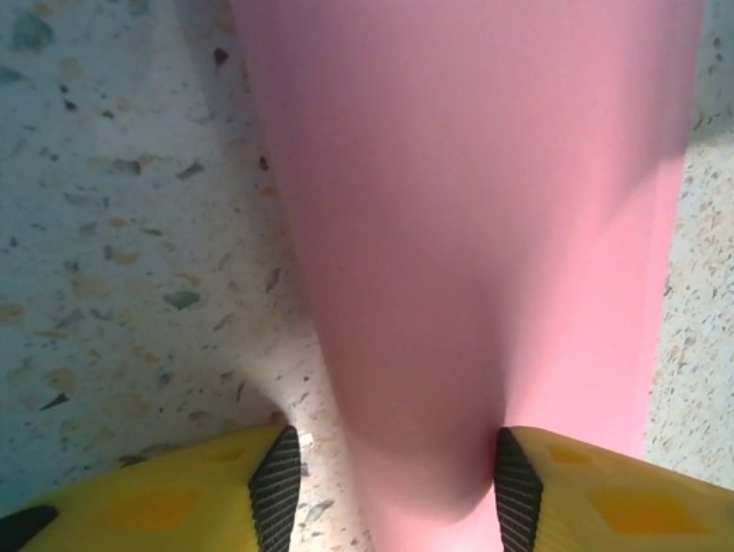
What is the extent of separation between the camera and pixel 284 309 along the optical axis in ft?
0.273

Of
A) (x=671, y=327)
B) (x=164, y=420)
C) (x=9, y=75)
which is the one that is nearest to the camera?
(x=9, y=75)

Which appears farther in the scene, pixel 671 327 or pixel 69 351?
pixel 671 327

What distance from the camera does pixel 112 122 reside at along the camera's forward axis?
0.062 m

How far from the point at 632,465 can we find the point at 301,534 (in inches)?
2.49

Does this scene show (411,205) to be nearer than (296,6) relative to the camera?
No

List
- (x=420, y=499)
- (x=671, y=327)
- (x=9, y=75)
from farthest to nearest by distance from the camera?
(x=671, y=327) → (x=420, y=499) → (x=9, y=75)

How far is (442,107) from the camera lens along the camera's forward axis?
0.081 m

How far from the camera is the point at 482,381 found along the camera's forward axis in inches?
4.35

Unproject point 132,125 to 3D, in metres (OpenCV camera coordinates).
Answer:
(-0.027, -0.017, 0.063)

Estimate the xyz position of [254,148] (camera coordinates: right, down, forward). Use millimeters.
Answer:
(-15, -17, 71)

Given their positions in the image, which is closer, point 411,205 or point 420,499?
point 411,205

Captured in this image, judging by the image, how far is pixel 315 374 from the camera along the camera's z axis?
0.301ft

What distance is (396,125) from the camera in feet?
0.257

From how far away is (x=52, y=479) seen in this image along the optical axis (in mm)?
76

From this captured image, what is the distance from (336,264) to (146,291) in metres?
0.027

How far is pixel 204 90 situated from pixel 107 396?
0.139 ft

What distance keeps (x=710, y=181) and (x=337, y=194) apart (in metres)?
0.103

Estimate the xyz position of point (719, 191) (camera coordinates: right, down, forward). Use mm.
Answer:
(89, -21, 134)

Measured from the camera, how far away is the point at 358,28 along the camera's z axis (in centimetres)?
7.0

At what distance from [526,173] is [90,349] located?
73mm

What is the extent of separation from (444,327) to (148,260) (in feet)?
0.172

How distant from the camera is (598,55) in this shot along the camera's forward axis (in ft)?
0.303
